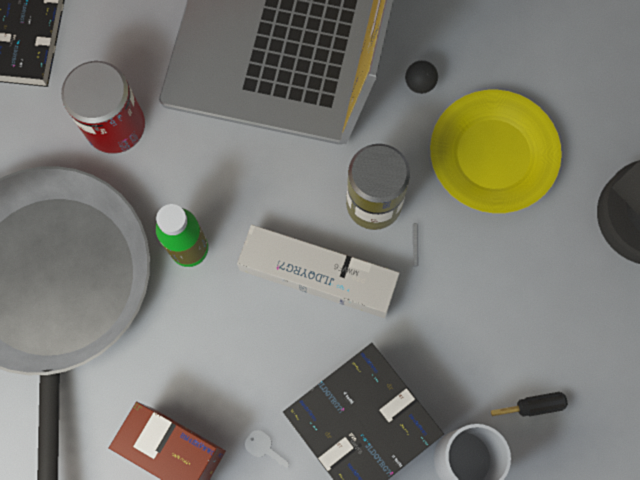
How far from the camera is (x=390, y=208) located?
1041 millimetres

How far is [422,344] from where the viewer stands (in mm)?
1090

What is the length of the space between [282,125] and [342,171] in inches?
3.57

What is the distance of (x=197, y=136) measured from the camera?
1154 millimetres

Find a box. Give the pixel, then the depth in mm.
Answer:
(165, 446), 972 mm

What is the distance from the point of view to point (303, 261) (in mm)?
1075

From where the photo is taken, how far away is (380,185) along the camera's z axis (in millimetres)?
1009

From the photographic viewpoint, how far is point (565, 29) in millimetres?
1184

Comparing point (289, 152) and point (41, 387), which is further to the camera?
point (289, 152)

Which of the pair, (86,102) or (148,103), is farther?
(148,103)

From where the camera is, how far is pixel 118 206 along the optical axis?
110.1 cm

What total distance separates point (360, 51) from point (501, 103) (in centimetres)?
18.2

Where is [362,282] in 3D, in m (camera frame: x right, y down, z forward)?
(0.048, 0.048, 1.069)

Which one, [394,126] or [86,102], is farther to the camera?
[394,126]

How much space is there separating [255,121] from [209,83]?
2.95 inches

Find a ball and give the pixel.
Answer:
[421, 77]

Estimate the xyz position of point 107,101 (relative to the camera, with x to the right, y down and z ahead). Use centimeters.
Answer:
(-23.3, -15.2, 104.8)

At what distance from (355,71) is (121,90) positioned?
0.29 metres

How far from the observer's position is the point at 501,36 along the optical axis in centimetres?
118.2
